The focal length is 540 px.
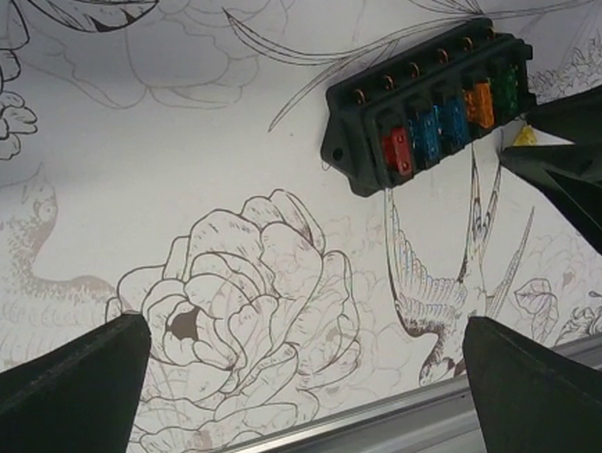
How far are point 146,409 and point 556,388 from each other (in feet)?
0.62

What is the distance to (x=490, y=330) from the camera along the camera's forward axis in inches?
5.04

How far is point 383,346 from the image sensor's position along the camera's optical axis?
11.82 inches

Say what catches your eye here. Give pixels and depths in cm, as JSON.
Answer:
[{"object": "counter", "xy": [75, 203], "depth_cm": 19.7}, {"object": "fuse box", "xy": [427, 121], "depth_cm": 22.3}]

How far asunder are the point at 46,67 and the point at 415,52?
15.0 centimetres

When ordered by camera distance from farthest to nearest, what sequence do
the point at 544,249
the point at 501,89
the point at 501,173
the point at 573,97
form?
the point at 544,249 → the point at 501,173 → the point at 573,97 → the point at 501,89

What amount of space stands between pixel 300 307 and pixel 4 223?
13.3cm

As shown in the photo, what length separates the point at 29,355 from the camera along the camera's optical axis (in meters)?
0.20

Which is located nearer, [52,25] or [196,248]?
[52,25]

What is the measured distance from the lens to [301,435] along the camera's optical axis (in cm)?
28.9

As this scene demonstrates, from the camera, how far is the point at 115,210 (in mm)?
205

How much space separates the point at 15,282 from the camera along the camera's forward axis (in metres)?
0.19

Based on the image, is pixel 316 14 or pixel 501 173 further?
pixel 501 173

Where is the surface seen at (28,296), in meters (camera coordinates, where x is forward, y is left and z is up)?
(0.197, 0.099, -0.026)

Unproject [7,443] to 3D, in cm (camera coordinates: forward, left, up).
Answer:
(8.0, 4.4, -3.3)

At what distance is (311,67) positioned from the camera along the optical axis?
22.9cm

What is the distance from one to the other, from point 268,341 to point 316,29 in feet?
0.46

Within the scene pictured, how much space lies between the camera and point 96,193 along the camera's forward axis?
20.0 cm
